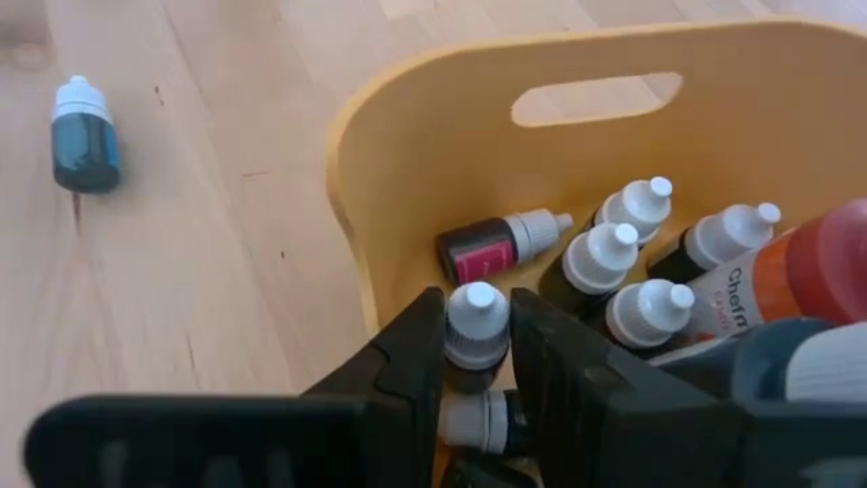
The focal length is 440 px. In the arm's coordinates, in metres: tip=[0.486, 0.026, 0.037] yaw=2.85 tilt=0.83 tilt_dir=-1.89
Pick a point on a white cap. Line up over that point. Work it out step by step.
White cap: pixel (477, 326)
Spot straight below the gripper: (476, 320)
Error right in the picture ≈ -0.001 m
Error up in the picture ≈ -0.004 m
Picture right, in the arm's axes = (cos(yaw), sin(yaw)) = (cos(2.85), sin(2.85)) = (-0.958, 0.287)
Picture up, in the arm's axes = (-sin(yaw), cos(yaw)) = (-0.287, -0.958)
Move = error right × picture right + error up × picture up = -0.001 × (-0.958, 0.287) + (-0.004) × (-0.287, -0.958) = (0.002, 0.004) m
New position = tip + move = (0.486, 0.026) + (0.002, 0.004) = (0.488, 0.030) m
Length of the move = √(0.002² + 0.004²) = 0.004 m
Lined up before moving (within 0.02 m)? 0.004 < 0.02, so yes
